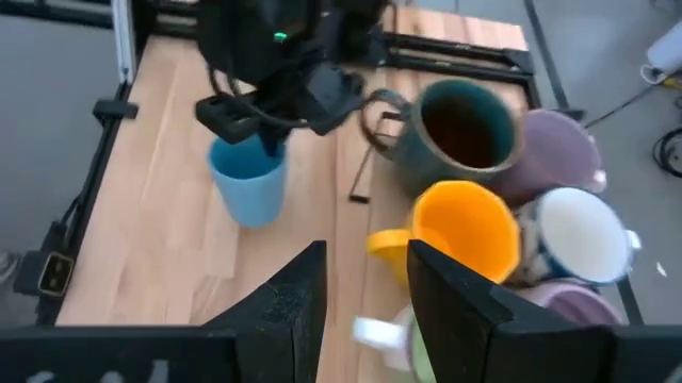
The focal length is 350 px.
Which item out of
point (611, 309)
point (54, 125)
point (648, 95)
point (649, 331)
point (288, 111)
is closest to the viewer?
point (649, 331)

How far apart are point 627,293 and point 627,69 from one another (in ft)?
4.929

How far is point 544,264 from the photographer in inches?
10.88

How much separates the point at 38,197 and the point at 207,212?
1.122 meters

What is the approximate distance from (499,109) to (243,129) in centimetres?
23.4

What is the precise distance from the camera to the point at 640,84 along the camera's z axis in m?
2.111

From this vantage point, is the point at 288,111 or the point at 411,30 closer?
the point at 288,111

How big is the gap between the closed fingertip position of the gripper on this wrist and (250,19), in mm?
187

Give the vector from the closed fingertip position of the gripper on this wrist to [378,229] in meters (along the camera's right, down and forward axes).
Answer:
(0.033, 0.019, 0.257)

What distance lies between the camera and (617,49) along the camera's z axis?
7.290 ft

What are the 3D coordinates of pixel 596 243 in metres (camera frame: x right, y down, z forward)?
(0.212, 0.040, 0.279)

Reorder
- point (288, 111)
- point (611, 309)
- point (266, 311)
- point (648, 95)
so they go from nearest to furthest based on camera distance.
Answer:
point (266, 311)
point (611, 309)
point (288, 111)
point (648, 95)

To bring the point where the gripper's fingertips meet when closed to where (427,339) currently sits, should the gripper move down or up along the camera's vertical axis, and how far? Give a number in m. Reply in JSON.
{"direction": "down", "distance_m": 0.020}

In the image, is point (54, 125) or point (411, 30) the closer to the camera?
point (411, 30)

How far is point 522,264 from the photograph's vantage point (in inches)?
11.53

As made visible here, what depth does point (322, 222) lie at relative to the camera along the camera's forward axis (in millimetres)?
513

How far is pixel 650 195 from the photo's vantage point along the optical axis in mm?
1735

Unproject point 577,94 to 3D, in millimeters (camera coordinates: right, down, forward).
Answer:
(1389, -580, 1979)

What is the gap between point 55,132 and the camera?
1.311 meters

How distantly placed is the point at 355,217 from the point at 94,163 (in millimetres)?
389

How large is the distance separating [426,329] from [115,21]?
64.0cm

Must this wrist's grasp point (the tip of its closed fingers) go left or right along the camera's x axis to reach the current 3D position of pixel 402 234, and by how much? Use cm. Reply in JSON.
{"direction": "right", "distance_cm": 4.1}

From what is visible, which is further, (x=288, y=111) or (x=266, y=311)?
(x=288, y=111)

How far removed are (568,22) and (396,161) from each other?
2.657 metres

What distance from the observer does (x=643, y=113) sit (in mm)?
1997

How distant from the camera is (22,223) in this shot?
1160 mm

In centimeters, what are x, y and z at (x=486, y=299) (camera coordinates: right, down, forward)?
(2.9, 2.1, 6.8)
